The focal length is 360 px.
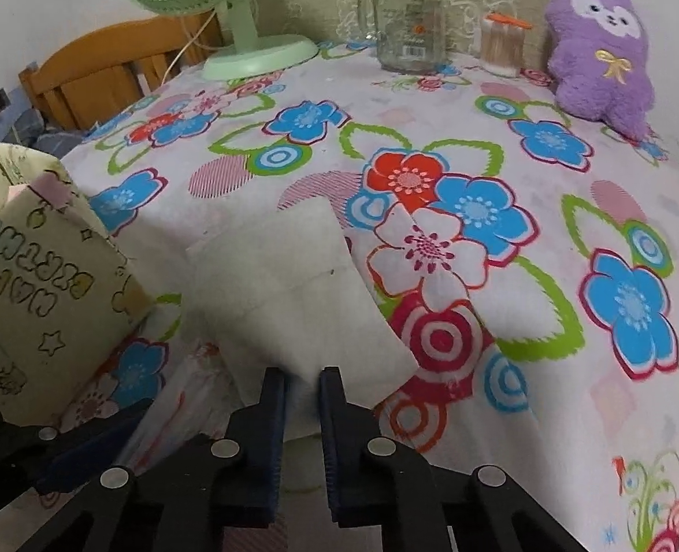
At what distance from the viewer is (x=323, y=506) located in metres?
0.111

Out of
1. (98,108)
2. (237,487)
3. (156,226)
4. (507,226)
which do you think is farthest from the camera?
(98,108)

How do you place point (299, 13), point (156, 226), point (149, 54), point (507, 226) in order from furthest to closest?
point (149, 54) > point (299, 13) > point (156, 226) > point (507, 226)

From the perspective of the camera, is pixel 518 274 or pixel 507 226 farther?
pixel 507 226

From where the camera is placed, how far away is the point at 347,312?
0.441 ft

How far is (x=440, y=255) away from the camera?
0.181 m

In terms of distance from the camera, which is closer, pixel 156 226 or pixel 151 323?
pixel 151 323

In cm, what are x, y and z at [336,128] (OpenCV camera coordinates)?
(-0.1, -12.1, 27.7)

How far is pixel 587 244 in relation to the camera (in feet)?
0.591

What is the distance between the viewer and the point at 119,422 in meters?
0.098

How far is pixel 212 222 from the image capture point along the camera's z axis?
21.4cm

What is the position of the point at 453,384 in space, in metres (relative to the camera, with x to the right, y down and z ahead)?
(0.048, 0.044, 0.137)

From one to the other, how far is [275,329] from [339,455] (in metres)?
0.052

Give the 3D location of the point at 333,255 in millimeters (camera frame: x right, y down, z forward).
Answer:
(-2, -8, 142)

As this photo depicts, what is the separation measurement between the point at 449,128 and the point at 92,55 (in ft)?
2.925

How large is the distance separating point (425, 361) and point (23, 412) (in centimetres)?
18.7

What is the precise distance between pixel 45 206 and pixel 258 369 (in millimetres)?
105

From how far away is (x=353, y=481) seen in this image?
0.230 ft

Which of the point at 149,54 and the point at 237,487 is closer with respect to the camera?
the point at 237,487

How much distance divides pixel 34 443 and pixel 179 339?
93mm

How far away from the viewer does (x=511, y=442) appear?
119mm

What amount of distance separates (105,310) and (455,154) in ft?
0.803

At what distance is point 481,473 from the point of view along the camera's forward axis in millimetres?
67
